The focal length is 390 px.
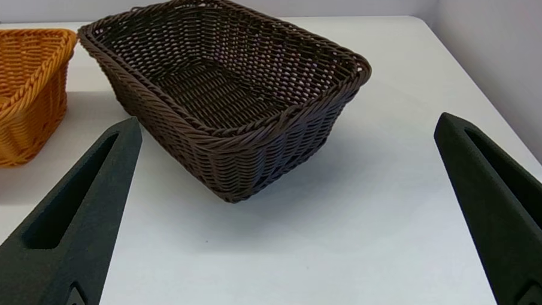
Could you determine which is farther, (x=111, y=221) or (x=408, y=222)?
(x=408, y=222)

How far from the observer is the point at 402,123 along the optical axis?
1.481 ft

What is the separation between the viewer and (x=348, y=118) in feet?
1.506

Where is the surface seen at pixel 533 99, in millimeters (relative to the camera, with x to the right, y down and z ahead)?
(302, -62, 456)

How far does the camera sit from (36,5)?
2.175 feet

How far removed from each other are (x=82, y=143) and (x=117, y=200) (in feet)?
1.210

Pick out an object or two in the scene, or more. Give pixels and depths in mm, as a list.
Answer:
- dark basket (227, 87): 489 mm

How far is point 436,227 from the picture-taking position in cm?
33.4

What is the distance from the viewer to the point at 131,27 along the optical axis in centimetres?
45.9

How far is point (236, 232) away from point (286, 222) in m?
0.044

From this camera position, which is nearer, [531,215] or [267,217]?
[531,215]

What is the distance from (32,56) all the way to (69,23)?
26.4 cm

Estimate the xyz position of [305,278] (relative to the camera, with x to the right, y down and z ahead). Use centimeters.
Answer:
(2.6, 9.6, 29.8)

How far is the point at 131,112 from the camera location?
44.8 centimetres

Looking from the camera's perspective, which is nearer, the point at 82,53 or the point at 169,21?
the point at 169,21

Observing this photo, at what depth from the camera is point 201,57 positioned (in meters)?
0.534

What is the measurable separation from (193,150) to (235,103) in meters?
0.155

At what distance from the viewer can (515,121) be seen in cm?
48.8
